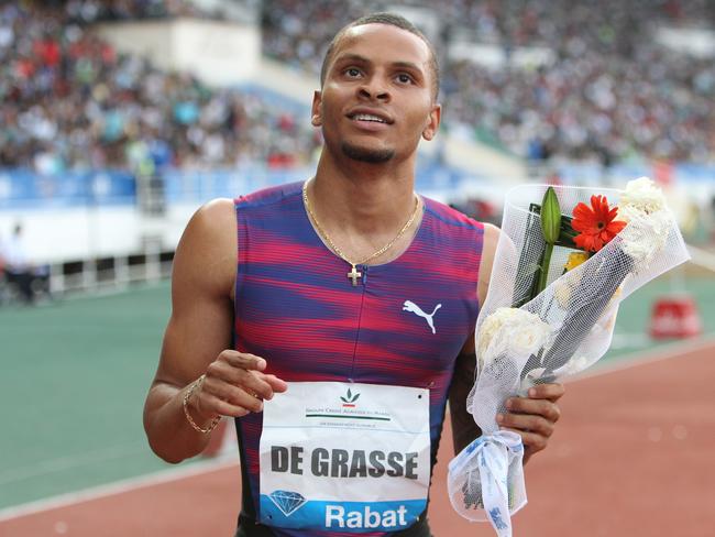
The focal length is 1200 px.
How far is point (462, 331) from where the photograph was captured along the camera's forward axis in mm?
2836

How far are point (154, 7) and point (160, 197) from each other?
31.7 ft

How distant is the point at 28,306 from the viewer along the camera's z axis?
55.1ft

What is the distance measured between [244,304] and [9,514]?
4826 millimetres

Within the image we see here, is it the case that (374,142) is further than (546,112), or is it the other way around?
(546,112)

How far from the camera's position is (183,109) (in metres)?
22.1

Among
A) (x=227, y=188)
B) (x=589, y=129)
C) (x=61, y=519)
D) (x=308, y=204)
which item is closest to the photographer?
(x=308, y=204)

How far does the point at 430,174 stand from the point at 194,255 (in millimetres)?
20160

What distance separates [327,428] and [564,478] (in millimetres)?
5525

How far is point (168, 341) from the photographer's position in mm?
2770

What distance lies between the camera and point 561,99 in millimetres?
34406

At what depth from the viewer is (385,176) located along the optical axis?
286 centimetres

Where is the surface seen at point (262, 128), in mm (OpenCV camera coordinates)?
(-1906, -2810, 24031)

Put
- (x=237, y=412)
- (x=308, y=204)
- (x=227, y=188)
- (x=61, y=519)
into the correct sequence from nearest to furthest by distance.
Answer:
(x=237, y=412), (x=308, y=204), (x=61, y=519), (x=227, y=188)

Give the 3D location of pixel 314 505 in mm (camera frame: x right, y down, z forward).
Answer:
(-99, 542, 2742)

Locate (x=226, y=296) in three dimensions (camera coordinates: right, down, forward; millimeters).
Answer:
(-307, 65, 2801)

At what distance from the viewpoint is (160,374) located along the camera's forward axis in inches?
110

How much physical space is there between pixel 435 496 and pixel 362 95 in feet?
16.7

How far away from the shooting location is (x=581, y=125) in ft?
108

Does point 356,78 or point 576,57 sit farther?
point 576,57

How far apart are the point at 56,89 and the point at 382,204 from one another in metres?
18.8

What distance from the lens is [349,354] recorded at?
2764 mm

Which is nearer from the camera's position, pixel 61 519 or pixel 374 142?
pixel 374 142
